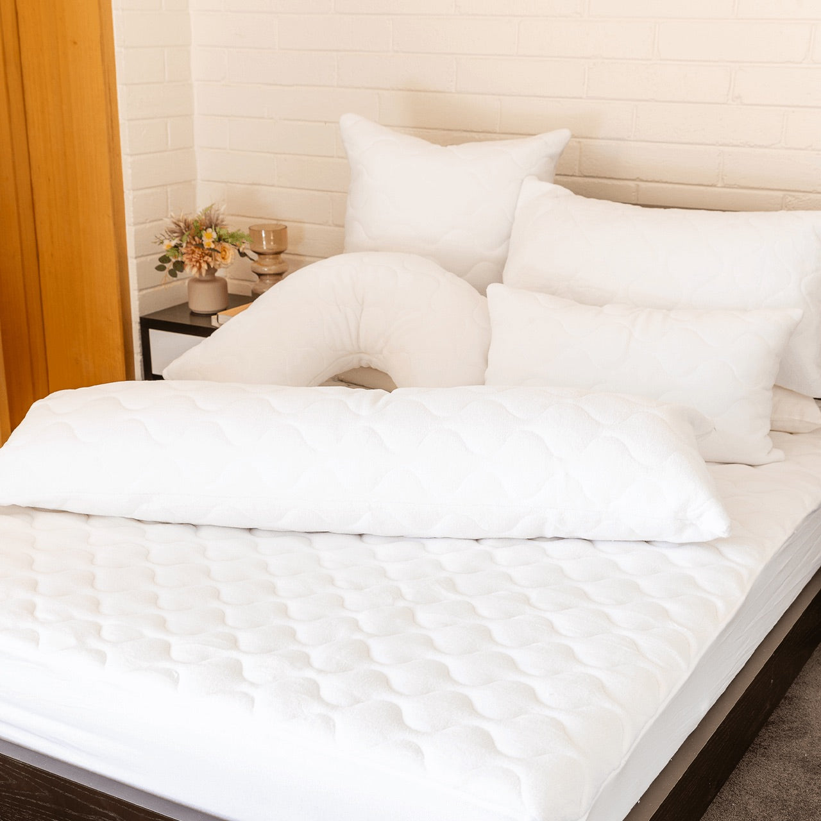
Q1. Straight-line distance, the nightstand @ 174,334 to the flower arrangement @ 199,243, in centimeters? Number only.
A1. 25.6

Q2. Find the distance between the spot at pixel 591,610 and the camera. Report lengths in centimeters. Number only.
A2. 249.4

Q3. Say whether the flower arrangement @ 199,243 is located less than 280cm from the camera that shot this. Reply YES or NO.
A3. NO

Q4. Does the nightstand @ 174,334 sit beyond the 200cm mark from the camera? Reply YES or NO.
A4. YES

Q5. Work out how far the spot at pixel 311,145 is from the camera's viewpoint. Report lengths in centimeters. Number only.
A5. 400.1

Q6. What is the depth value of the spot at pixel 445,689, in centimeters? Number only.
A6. 231.3

